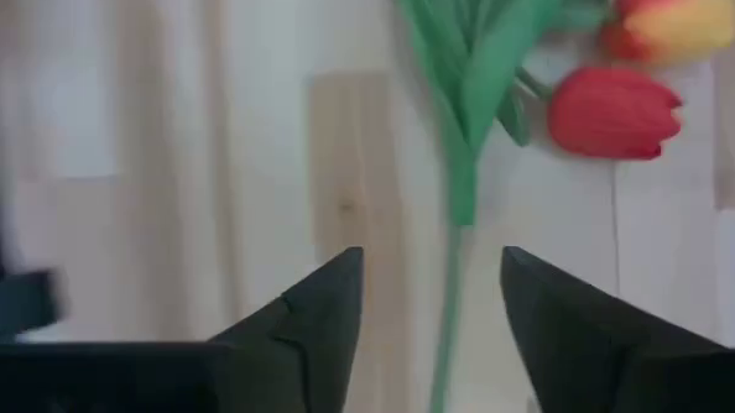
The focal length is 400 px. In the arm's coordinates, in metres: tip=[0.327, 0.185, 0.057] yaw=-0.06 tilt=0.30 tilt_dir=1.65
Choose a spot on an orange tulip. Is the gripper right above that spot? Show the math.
Orange tulip: at (674, 24)
Spot straight below the gripper: (425, 224)
Error right in the image ≈ 0.084 m
Error up in the image ≈ 0.074 m
Image right, in the arm's axes = (cos(yaw), sin(yaw)) = (cos(-0.06), sin(-0.06)) = (0.998, -0.060)
Image up, in the arm's axes = (-sin(yaw), cos(yaw)) = (0.060, 0.998)
Move = error right * image right + error up * image up = 0.084 * (0.998, -0.060) + 0.074 * (0.060, 0.998) = (0.088, 0.069) m
Target = tip + move = (0.327, 0.185) + (0.088, 0.069) = (0.415, 0.254) m
Length of the move = sqrt(0.088^2 + 0.069^2) = 0.112 m
Lined up (within 0.02 m)? 0.112 >= 0.02, so no
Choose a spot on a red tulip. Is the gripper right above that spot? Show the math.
Red tulip: at (611, 120)
Spot straight below the gripper: (425, 224)
Error right in the image ≈ 0.067 m
Error up in the image ≈ 0.042 m
Image right, in the arm's axes = (cos(yaw), sin(yaw)) = (cos(-0.06), sin(-0.06)) = (0.998, -0.060)
Image up, in the arm's axes = (-sin(yaw), cos(yaw)) = (0.060, 0.998)
Move = error right * image right + error up * image up = 0.067 * (0.998, -0.060) + 0.042 * (0.060, 0.998) = (0.069, 0.038) m
Target = tip + move = (0.327, 0.185) + (0.069, 0.038) = (0.396, 0.223) m
Length of the move = sqrt(0.069^2 + 0.038^2) = 0.079 m
Lined up (within 0.02 m)? 0.079 >= 0.02, so no
